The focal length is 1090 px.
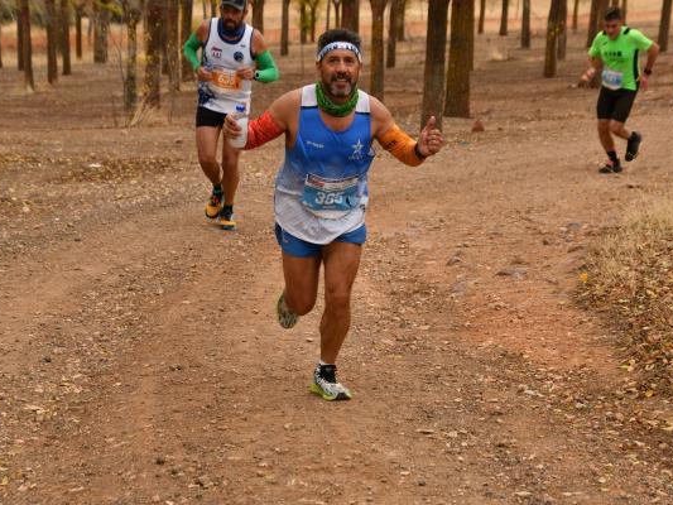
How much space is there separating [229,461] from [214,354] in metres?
1.82

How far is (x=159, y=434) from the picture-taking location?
18.5 ft

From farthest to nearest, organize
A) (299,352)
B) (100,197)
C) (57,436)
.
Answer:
(100,197) > (299,352) > (57,436)

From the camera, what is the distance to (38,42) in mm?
73183

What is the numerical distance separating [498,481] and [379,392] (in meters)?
1.37

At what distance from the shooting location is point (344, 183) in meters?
5.91

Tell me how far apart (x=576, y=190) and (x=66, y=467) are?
829 centimetres

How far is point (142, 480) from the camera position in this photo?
5.10m

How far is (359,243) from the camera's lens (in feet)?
19.8

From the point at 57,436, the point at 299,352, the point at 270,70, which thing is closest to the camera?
the point at 57,436

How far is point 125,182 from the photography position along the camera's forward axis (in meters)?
13.8

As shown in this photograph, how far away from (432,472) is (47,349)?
10.2ft

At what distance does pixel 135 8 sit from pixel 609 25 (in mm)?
10400

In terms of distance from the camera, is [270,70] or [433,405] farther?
[270,70]

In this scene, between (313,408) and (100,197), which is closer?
(313,408)

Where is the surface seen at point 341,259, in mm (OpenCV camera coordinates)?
(28, 38, 5945)

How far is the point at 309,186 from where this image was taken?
233 inches

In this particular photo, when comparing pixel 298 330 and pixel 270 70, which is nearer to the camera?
pixel 298 330

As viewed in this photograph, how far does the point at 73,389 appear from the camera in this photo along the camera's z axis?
6.56 m

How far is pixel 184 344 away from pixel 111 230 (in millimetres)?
3820

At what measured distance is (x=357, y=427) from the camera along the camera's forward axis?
5750mm

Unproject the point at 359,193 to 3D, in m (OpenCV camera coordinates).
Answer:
(0.13, -0.32, 6.02)

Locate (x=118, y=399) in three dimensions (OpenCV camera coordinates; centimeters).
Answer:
(-126, 85, 628)
